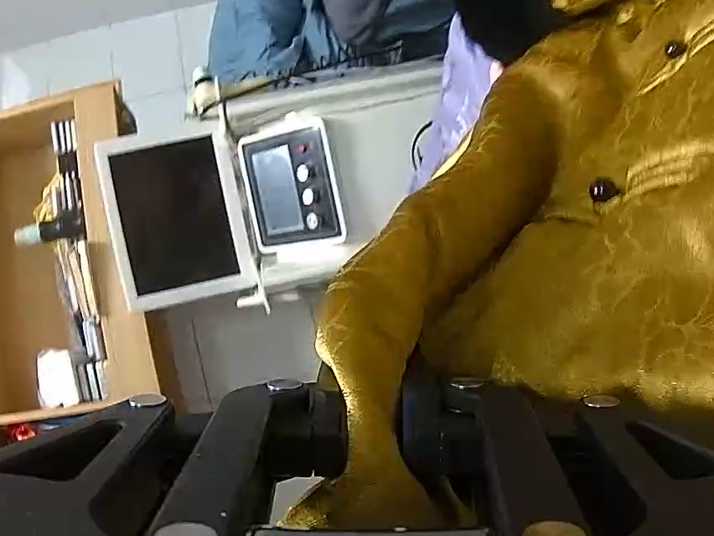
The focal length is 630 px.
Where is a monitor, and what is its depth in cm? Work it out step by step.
Location: (170, 193)
Opposite edges: (159, 136), (193, 301)
Span in the image = √((193 − 159)² + (301 − 136)²) = 168 px
Actual span ≈ 34.2 cm
Depth = focal length × actual span / span in the image = 630 × 34.2 / 168 = 128.2 cm
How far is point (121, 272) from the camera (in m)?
1.193
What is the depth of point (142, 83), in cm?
240.3
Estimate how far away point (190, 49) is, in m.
2.450
